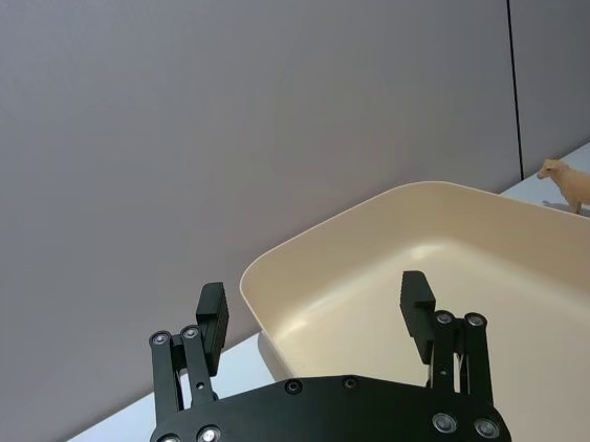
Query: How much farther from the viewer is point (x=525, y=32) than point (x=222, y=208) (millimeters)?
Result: 123 millimetres
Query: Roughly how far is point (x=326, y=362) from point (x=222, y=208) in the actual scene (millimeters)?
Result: 161 millimetres
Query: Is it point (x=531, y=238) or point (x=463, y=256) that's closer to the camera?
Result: Point (x=531, y=238)
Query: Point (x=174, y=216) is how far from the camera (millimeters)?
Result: 355 millimetres
